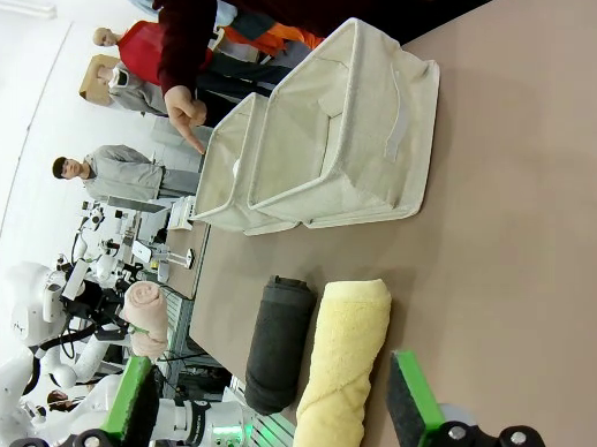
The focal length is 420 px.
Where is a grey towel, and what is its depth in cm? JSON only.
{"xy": [280, 343], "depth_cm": 59.5}
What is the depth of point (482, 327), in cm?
36.3
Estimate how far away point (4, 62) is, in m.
3.57
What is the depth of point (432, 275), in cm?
44.2
